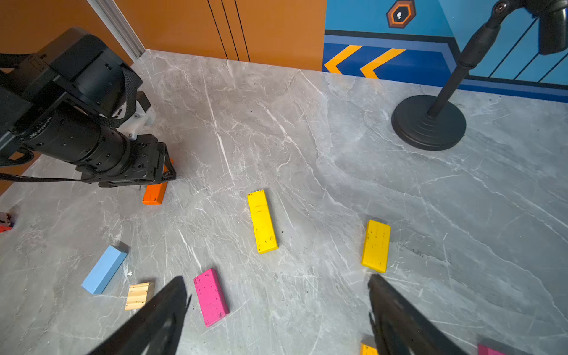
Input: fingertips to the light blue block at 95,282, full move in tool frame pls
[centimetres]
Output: 27.5 left, 18.3 down and 13.3 forward
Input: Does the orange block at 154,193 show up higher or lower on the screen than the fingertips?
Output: Higher.
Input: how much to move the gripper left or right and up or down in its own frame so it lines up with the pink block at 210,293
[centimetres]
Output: 9.4 left and 17.0 down
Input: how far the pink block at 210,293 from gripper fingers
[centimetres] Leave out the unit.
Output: 22.4
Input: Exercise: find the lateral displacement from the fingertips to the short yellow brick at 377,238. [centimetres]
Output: 13.7 right
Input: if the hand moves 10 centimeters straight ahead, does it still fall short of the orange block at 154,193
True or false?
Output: True.
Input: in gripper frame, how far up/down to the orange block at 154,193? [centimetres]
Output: 10.3 down
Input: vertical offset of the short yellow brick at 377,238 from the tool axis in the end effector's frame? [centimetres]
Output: 11.1 down
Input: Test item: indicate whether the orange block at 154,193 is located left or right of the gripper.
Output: left
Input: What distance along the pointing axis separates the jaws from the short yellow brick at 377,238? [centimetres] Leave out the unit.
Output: 14.8
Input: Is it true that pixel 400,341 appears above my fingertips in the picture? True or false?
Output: False.
